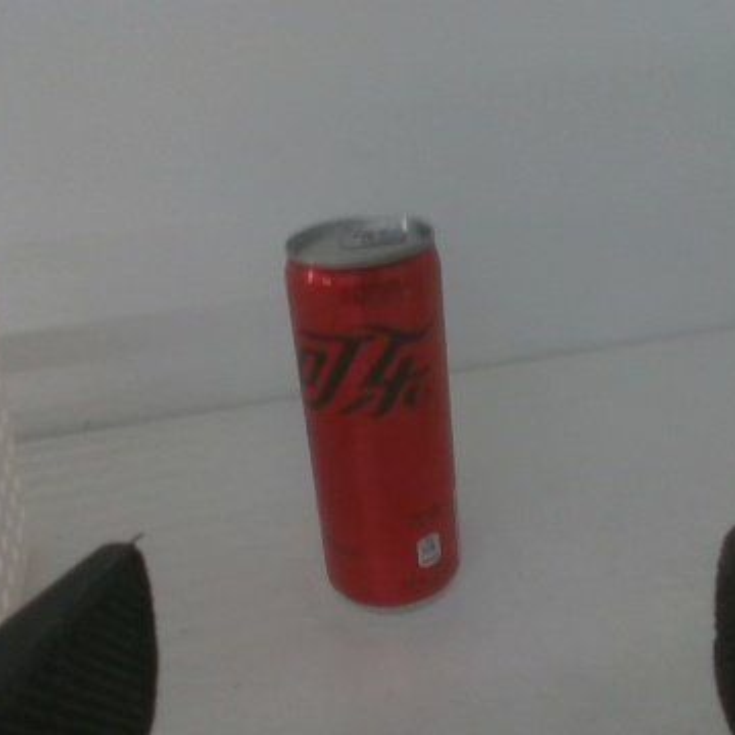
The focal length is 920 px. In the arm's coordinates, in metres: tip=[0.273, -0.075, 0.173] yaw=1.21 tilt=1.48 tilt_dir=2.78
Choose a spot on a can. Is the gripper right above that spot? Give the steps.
Can: at (370, 409)
Where the gripper would land: below the image
Offset right in the image ≈ -0.013 m
Offset up in the image ≈ 0.183 m
Image right, in the arm's axes = (cos(yaw), sin(yaw)) = (cos(1.21), sin(1.21)) = (0.353, 0.936)
Image up, in the arm's axes = (-sin(yaw), cos(yaw)) = (-0.936, 0.353)
Move = offset right × image right + offset up × image up = -0.013 × (0.353, 0.936) + 0.183 × (-0.936, 0.353) = (-0.176, 0.052) m
New position = tip + move = (0.273, -0.075) + (-0.176, 0.052) = (0.097, -0.023) m
Length of the move = √((-0.176)² + 0.052²) = 0.184 m
Lined up (within 0.02 m)? 0.184 ≥ 0.02, so no
